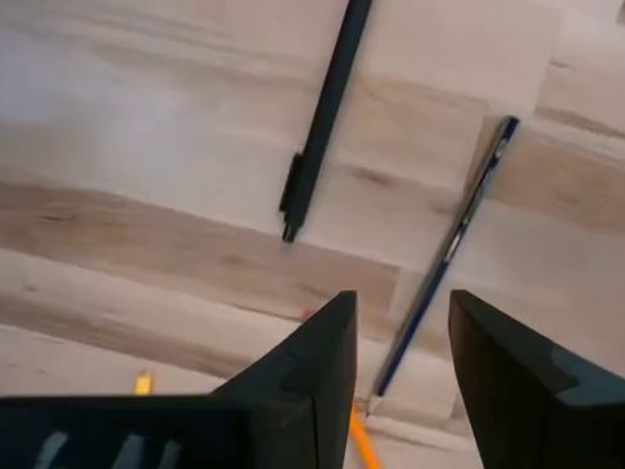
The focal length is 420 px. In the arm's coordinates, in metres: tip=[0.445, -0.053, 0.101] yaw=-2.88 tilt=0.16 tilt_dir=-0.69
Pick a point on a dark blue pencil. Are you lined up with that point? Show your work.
Dark blue pencil: pixel (507, 130)
Going straight down, the gripper lands at: (409, 224)
Error right in the image ≈ 0.044 m
Error up in the image ≈ 0.046 m
Image right, in the arm's axes = (cos(yaw), sin(yaw)) = (cos(-2.88), sin(-2.88)) = (-0.966, -0.259)
Image up, in the arm's axes = (-sin(yaw), cos(yaw)) = (0.259, -0.966)
Move = error right × image right + error up × image up = 0.044 × (-0.966, -0.259) + 0.046 × (0.259, -0.966) = (-0.031, -0.056) m
Goal = tip + move = (0.445, -0.053) + (-0.031, -0.056) = (0.414, -0.109) m
Length of the move = √((-0.031)² + (-0.056)²) = 0.064 m
Lined up (within 0.02 m)? 0.064 ≥ 0.02, so no
